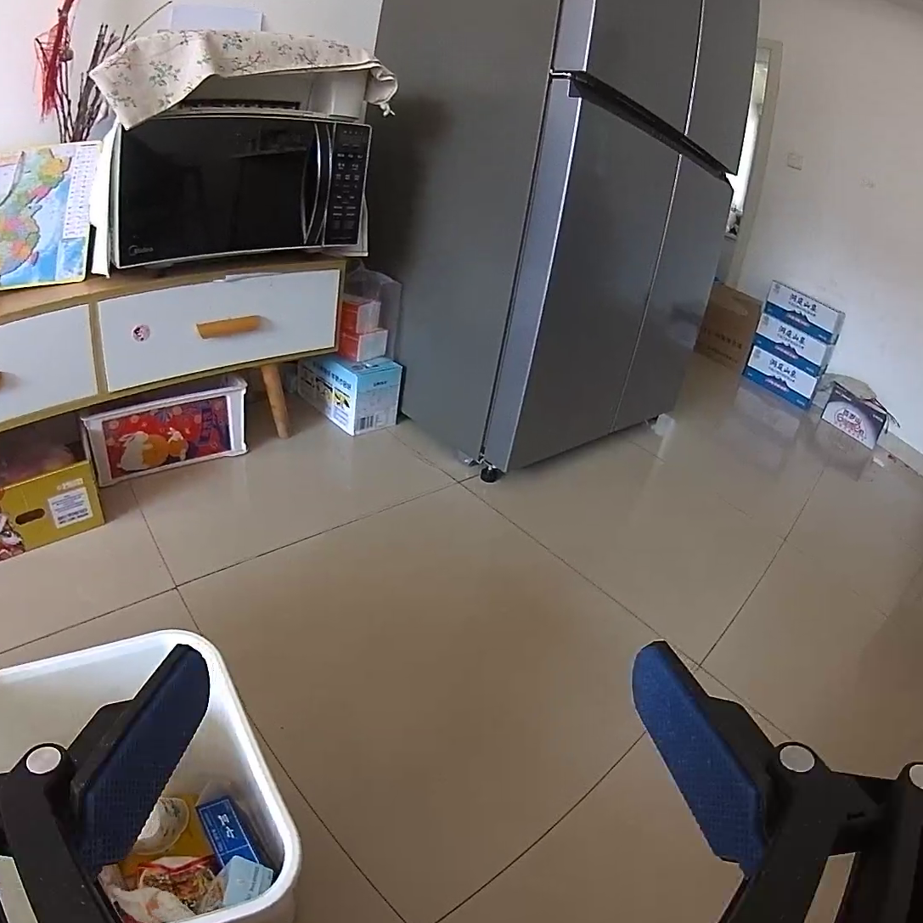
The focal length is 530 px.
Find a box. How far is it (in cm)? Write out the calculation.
Location: (360, 396)
Endpoints: (346, 432), (351, 361)
Apparent size = sqrt((351 - 346)^2 + (432 - 361)^2) = 71 px
Real size: about 16.3 cm
Distance from the camera = focal length * real size / apparent size = 530 * 16.3 / 71 = 121.7 cm
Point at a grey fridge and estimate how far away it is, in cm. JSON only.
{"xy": [548, 190], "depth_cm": 75.6}
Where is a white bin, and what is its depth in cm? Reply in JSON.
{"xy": [20, 707], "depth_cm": 30.1}
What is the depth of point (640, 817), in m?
0.53
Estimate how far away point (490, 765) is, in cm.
58.6
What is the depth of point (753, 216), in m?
2.20
